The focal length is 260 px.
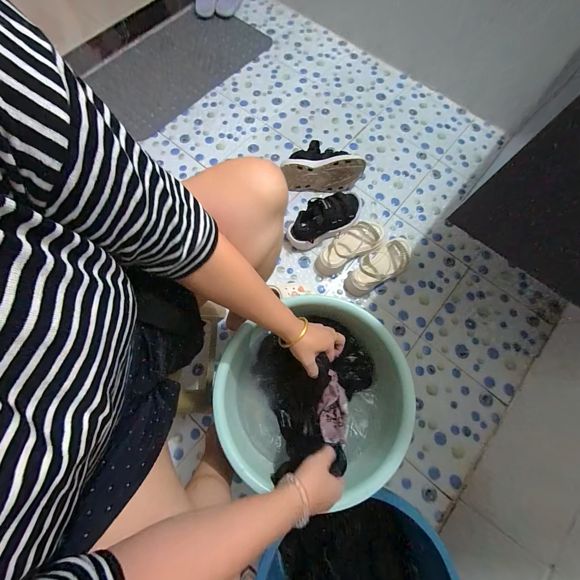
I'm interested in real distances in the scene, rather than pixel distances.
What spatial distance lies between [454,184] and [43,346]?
1.176 m

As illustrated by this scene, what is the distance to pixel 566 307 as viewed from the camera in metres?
0.767

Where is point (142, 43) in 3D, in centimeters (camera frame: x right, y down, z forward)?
(-63.1, -105.1, 110.4)

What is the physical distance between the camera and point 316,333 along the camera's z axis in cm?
42.2

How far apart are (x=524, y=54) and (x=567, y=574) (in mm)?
1555

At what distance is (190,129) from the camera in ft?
3.279

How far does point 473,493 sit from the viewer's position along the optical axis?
2.184 ft

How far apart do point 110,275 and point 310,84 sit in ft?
4.087

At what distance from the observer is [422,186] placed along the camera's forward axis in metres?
0.945

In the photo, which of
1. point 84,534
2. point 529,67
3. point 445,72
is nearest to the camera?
point 84,534

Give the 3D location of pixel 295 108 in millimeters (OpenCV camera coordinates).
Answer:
(21, -728, 1042)

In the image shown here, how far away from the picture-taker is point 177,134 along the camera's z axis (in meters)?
1.005

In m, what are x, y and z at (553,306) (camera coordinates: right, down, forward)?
(0.803, 0.051, 0.788)

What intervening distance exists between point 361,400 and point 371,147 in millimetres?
922

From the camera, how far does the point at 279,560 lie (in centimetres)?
60.4

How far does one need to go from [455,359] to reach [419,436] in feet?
0.795

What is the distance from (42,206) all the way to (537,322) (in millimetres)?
1114

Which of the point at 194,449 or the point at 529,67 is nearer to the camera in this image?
the point at 194,449

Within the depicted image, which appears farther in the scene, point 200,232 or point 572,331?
point 572,331

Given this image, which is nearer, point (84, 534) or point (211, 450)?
point (84, 534)

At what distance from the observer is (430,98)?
1.065 m

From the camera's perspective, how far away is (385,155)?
0.988 metres

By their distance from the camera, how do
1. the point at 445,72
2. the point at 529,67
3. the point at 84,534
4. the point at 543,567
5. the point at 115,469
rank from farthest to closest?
the point at 445,72 > the point at 529,67 > the point at 543,567 > the point at 115,469 > the point at 84,534
